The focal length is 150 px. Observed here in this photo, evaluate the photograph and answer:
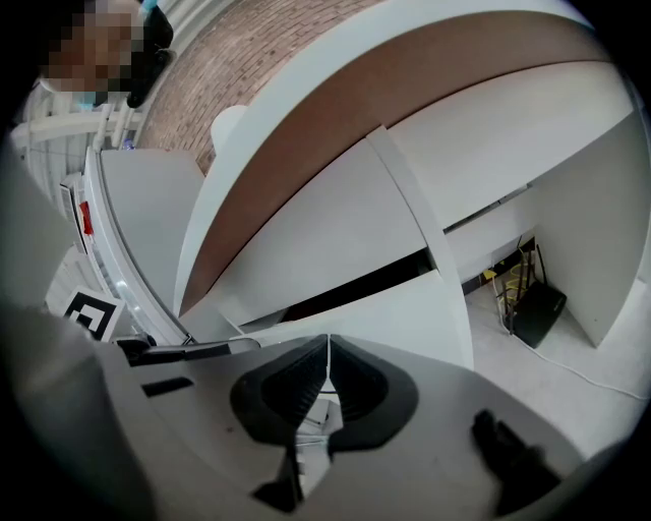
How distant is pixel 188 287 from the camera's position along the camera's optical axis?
0.323ft

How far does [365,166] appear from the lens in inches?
3.01

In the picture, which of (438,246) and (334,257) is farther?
(334,257)

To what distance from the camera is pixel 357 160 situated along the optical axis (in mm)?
76

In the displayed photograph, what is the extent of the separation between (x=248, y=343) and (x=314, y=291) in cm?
8.8

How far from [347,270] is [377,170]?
0.231 ft

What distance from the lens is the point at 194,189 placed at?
536 mm

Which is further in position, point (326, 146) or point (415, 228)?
point (415, 228)

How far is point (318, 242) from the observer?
0.108 meters

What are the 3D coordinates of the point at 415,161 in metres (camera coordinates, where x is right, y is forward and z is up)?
(0.047, 0.069, 0.054)

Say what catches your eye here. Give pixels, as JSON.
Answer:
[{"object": "black box", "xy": [537, 309]}]

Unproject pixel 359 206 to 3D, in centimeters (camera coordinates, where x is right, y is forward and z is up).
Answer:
(1.8, 8.8, 3.2)

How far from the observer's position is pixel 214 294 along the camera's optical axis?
0.200 m

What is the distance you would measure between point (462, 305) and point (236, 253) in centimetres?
20.8

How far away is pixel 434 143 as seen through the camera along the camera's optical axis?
62 millimetres

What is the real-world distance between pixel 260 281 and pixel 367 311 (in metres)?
0.108

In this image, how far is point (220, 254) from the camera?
0.099 m

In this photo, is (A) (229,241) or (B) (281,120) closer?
(B) (281,120)
